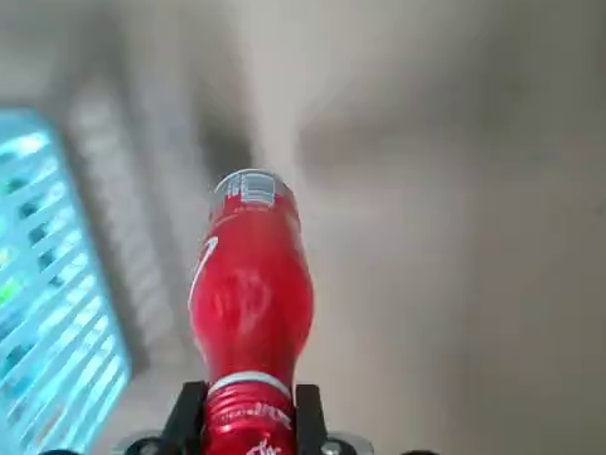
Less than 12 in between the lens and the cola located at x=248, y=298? Yes
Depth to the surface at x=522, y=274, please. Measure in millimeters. Its depth is about 351 mm.
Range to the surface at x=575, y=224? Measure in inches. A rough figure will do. Its depth is about 13 in.
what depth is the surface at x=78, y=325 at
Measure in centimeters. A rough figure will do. Approximately 36 cm.
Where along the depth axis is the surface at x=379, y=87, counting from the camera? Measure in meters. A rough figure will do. Roughly 0.32 m.
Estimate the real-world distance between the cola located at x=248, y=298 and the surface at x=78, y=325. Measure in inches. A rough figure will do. About 10 in apart.
